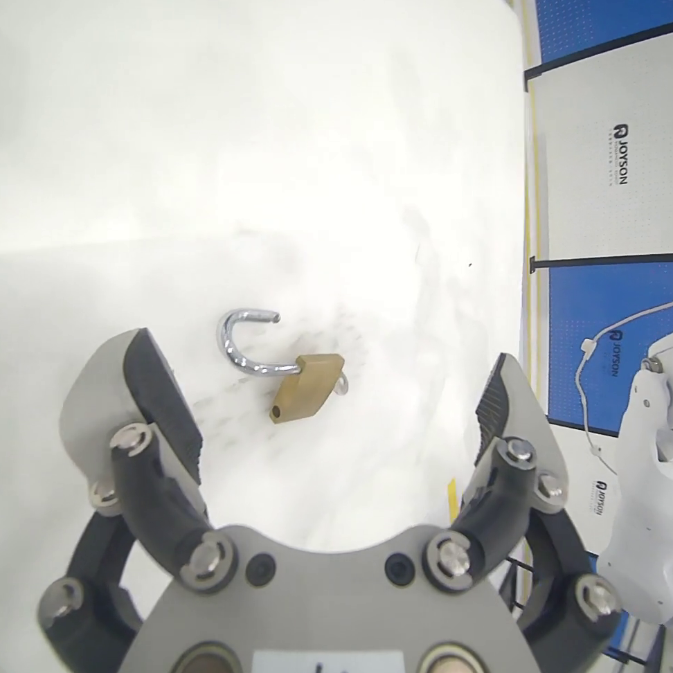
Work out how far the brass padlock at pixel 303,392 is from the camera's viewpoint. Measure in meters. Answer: It's roughly 0.191 m from the lens.
